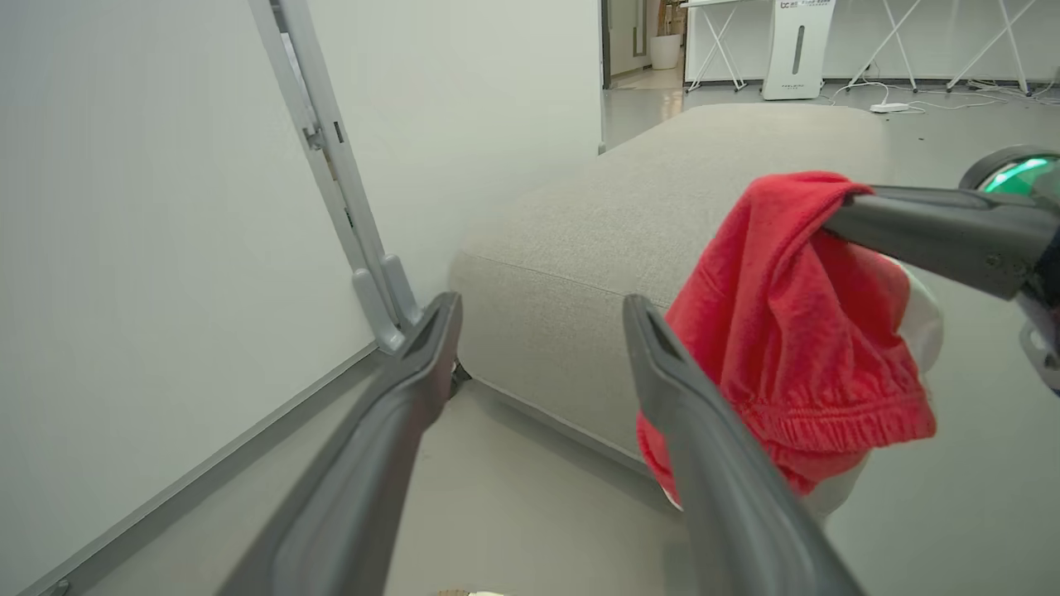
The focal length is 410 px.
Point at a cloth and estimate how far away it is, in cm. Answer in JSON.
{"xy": [785, 315], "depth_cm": 12.8}
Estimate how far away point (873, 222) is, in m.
0.12
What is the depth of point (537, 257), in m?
0.52
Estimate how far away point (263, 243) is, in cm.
63.3
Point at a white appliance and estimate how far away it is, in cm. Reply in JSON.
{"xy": [778, 89], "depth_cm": 283.7}
